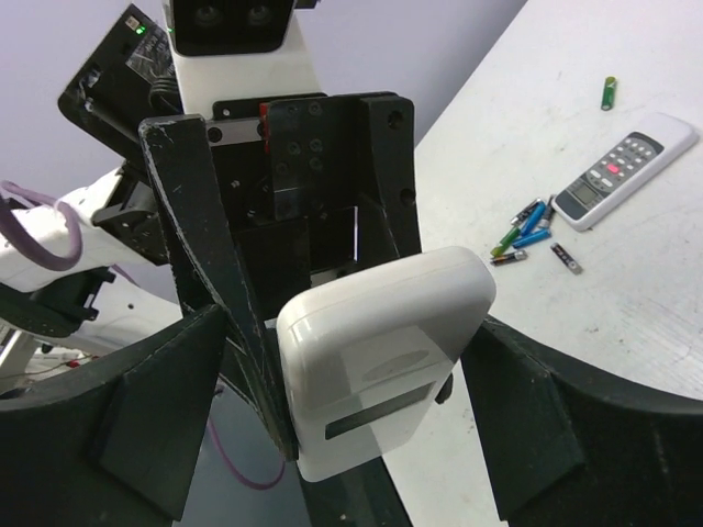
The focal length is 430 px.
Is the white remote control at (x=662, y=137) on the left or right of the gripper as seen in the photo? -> Right
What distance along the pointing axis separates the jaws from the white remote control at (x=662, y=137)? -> About 27.5 centimetres
